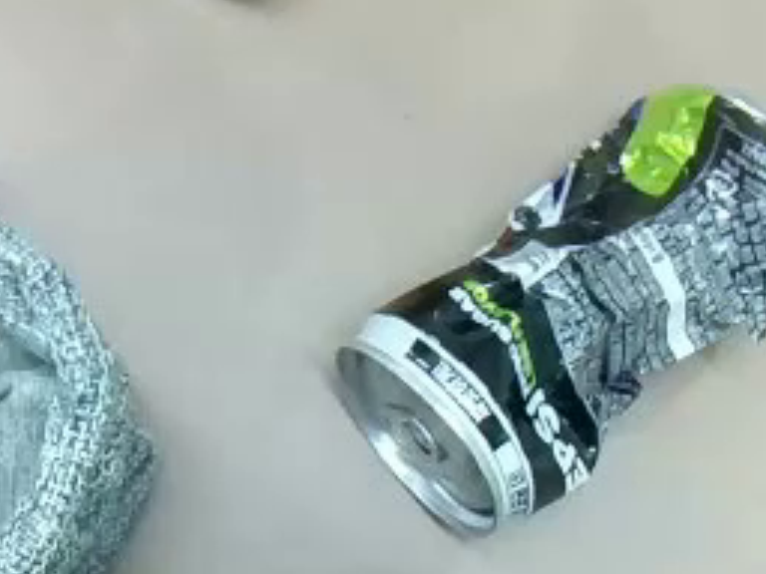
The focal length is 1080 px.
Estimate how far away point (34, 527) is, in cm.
15.6
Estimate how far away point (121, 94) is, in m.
0.271
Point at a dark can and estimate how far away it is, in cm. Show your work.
Pixel: (683, 231)
Endpoints: (519, 209), (650, 372)
Apparent span = √((650 − 519)² + (372 − 209)²) = 209 px
Real span ≈ 5.2 cm
Distance = focal length × real span / apparent span = 1080 × 5.2 / 209 = 26.9 cm
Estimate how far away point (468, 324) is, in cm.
22.4
